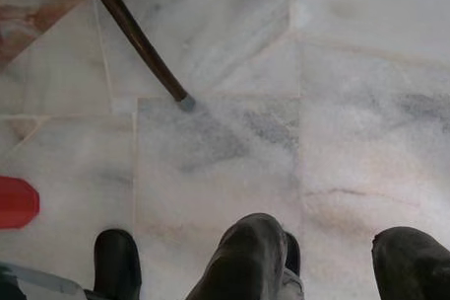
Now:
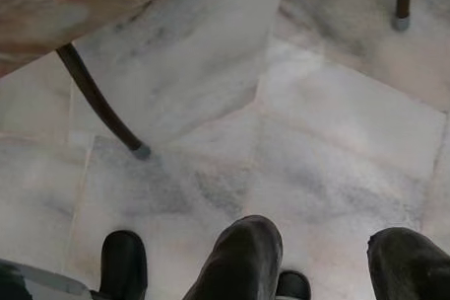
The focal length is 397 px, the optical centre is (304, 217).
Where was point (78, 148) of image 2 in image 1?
[123, 113]
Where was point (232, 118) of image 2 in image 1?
[271, 51]
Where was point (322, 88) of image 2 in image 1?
[355, 1]
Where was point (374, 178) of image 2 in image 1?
[426, 81]
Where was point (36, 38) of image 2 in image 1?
out of view
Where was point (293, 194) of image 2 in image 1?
[348, 115]
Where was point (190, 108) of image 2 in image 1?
[226, 49]
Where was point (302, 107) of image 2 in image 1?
[339, 24]
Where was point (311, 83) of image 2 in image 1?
out of view
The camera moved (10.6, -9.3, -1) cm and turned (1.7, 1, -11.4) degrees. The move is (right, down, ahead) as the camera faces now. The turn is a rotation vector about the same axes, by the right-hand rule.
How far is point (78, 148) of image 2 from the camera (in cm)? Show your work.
In image 1: (123, 113)
Lens distortion: small
Without the rotation = (123, 113) rotated by (-1.7, -1, 11.4) degrees = (139, 90)
Parallax in x = 139 - 78 = 61 px
Pixels from centre = 139 - 304 = -165 px
Depth = (focal length * move right - pixels from centre * move ahead) / parallax = (397 * 10.6 - (-165) * (-1)) / 61 = (4208.2 - 165) / 61 = 4043.2 / 61 = 66.3 cm
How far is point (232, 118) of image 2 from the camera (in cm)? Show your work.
In image 1: (271, 51)
Lens distortion: small
Without the rotation = (271, 51) rotated by (-1.7, -1, 11.4) degrees = (296, 61)
Parallax in x = 296 - 232 = 64 px
Pixels from centre = 296 - 304 = -8 px
Depth = (focal length * move right - pixels from centre * move ahead) / parallax = (397 * 10.6 - (-8) * (-1)) / 64 = (4208.2 - 8) / 64 = 4200.2 / 64 = 65.6 cm
